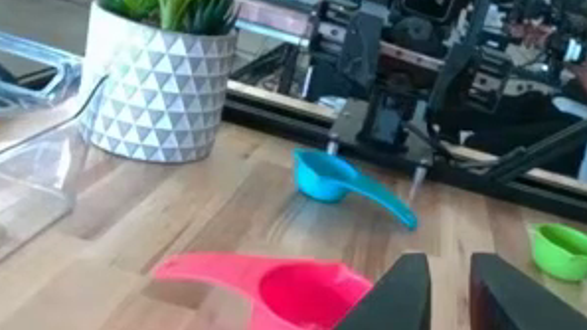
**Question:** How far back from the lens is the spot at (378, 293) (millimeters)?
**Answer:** 87 millimeters.

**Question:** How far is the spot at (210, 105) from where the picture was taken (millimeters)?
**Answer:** 637 millimeters.

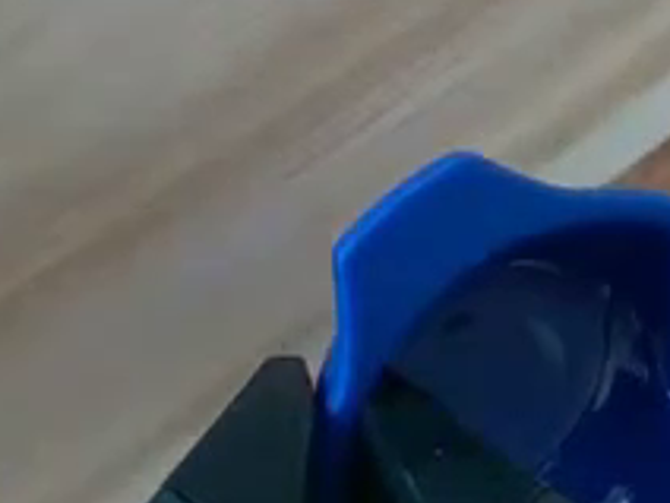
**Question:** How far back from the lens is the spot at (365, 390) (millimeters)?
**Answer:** 93 millimeters.

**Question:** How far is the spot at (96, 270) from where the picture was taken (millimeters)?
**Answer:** 114 millimeters.

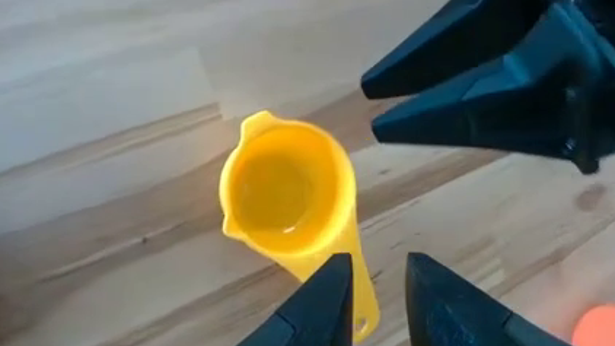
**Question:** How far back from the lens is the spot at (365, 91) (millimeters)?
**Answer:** 198 millimeters.

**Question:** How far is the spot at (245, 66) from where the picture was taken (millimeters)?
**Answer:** 283 millimeters.

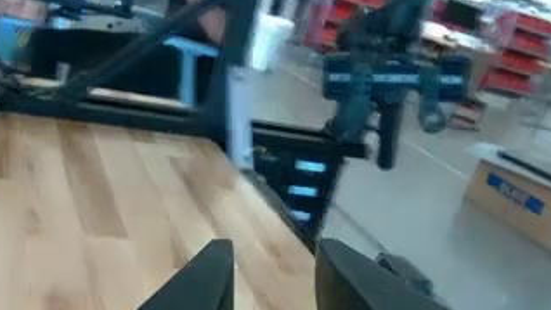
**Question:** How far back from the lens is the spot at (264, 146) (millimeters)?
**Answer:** 868 millimeters.

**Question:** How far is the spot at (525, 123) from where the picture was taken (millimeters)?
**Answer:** 4675 millimeters.

